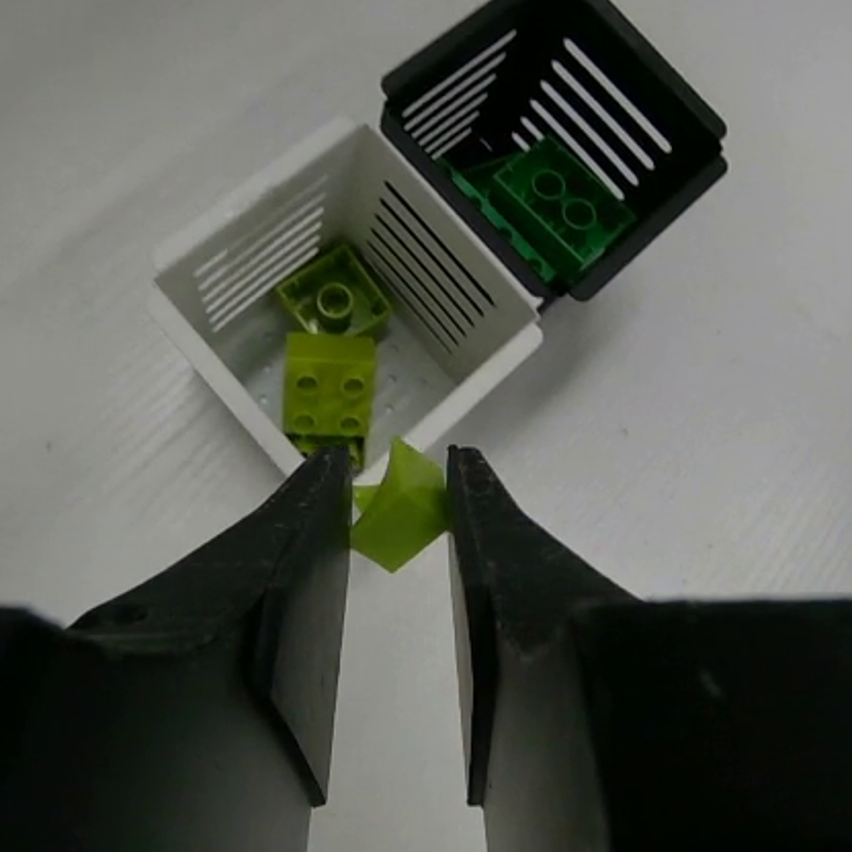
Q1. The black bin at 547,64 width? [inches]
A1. Close to 3.3 in.

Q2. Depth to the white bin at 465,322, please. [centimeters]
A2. Estimated at 26.9 cm.

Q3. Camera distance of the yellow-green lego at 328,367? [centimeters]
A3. Approximately 27.7 cm.

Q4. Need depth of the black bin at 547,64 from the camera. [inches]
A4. That's 10.8 in.

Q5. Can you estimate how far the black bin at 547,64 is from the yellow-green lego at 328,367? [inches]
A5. approx 5.0 in

